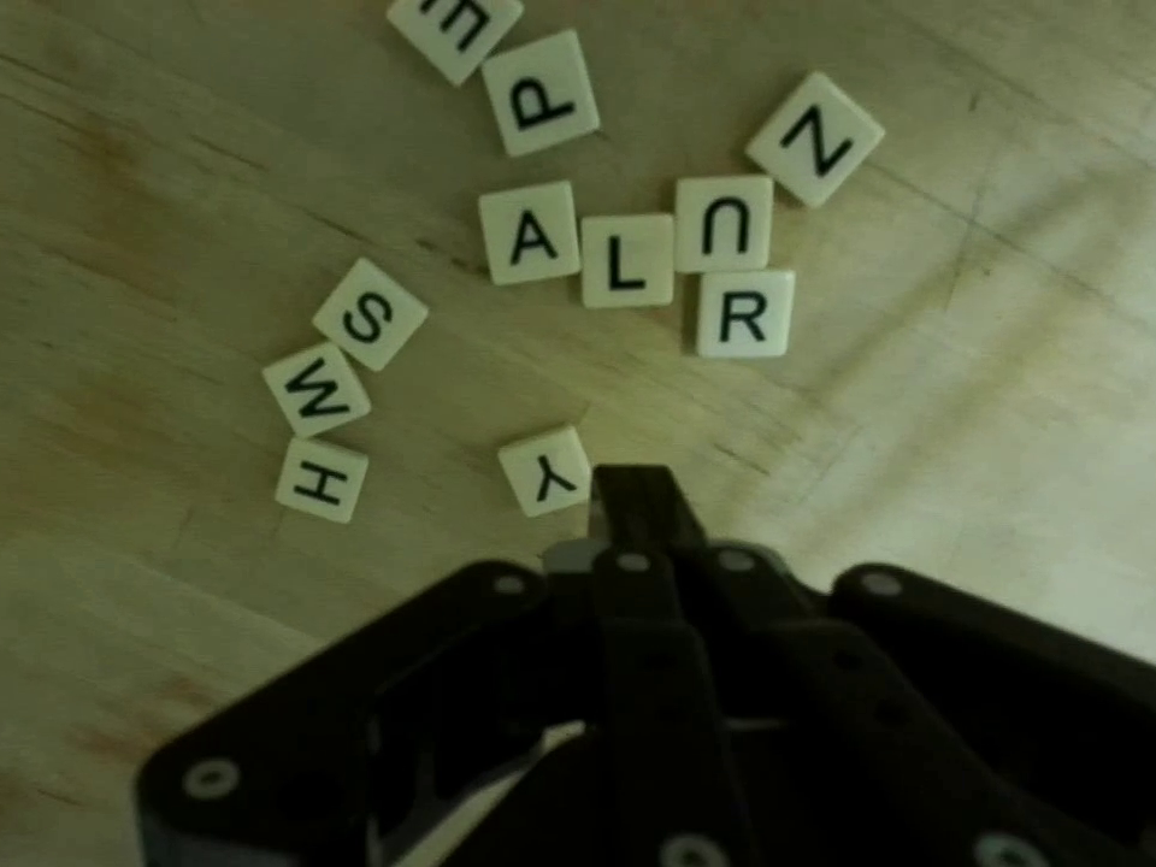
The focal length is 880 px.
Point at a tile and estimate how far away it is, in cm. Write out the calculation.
Position in the image: (817, 140)
Edge pixels: (779, 109), (852, 173)
Span in pixels = √((852 − 779)² + (173 − 109)²) = 97 px
True span ≈ 1.9 cm
Distance = focal length × true span / span in pixels = 880 × 1.9 / 97 = 17.2 cm
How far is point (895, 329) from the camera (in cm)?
18.8
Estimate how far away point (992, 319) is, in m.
0.19
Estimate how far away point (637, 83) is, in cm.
17.0
